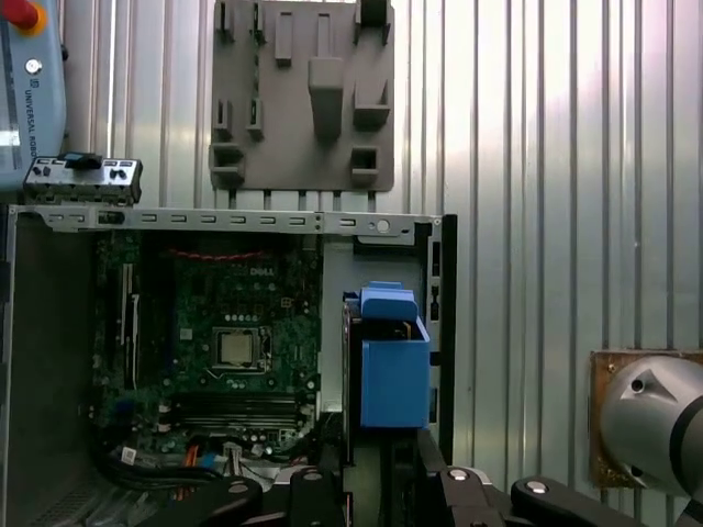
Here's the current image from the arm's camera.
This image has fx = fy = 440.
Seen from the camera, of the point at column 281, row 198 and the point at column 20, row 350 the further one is the point at column 281, row 198.
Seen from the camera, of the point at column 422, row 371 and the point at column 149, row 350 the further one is the point at column 149, row 350.
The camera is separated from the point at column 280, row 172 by nineteen inches.
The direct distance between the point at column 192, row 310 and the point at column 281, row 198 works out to six inches.
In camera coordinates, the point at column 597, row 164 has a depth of twenty inches.
